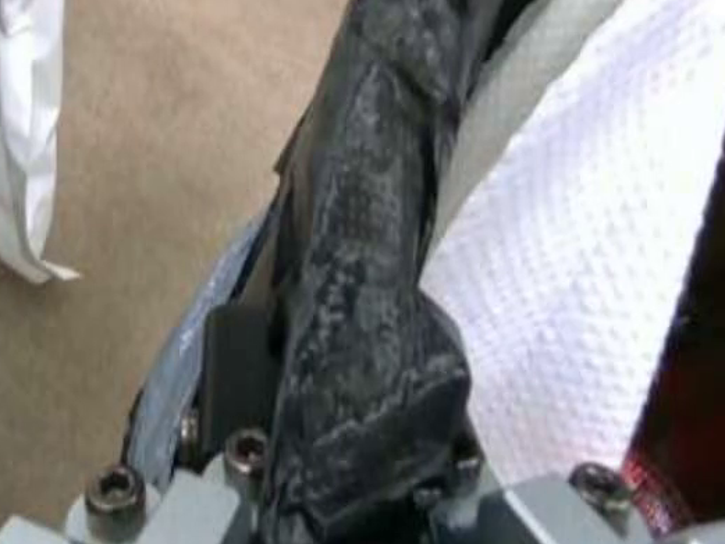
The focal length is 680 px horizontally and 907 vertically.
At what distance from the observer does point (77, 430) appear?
59.2 centimetres

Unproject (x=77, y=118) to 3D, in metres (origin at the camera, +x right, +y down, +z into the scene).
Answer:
(-0.355, -0.144, 0.806)

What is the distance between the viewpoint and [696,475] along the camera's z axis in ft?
0.80

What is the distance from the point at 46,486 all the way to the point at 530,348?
525mm

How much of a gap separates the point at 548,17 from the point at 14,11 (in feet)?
1.68

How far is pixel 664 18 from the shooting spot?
0.13 metres

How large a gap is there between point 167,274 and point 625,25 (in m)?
0.68

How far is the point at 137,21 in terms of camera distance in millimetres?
991

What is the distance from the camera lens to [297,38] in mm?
1239

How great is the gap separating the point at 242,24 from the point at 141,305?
57.1 cm

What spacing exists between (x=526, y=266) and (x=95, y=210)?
695 mm

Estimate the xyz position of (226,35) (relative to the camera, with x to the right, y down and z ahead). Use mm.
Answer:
(-226, -294, 1107)

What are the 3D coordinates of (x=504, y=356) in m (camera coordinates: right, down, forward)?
(0.028, 0.013, 0.142)

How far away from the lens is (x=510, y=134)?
0.13m

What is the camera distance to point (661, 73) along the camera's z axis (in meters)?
0.13

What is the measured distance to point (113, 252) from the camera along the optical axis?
72.7 cm

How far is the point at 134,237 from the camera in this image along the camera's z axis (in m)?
0.75

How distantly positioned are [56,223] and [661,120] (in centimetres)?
68.7
